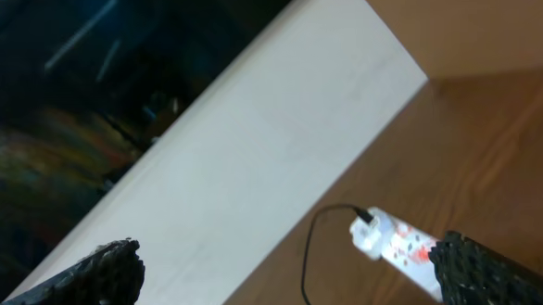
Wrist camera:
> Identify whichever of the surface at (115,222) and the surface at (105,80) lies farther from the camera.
the surface at (105,80)
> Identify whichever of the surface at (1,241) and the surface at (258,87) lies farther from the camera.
the surface at (1,241)
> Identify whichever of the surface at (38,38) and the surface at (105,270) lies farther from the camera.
the surface at (38,38)
